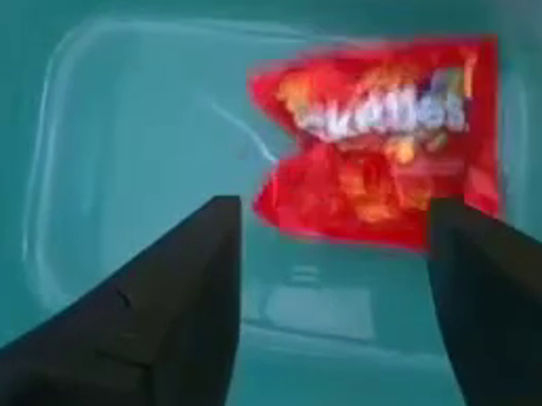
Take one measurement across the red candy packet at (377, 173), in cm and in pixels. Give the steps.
Actual size ≈ 6.7 cm
Endpoints: (372, 44), (380, 244)
Size in the image = √((380 − 372)² + (244 − 44)²) = 200 px
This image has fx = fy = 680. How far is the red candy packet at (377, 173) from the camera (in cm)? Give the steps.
Depth = focal length × actual size ÷ size in the image = 680 × 6.7 ÷ 200 = 22.8 cm
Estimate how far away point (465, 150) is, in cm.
21.8
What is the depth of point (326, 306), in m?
0.23
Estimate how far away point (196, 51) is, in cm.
25.2
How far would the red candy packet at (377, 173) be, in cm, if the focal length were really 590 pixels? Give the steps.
Depth = focal length × actual size ÷ size in the image = 590 × 6.7 ÷ 200 = 19.8 cm
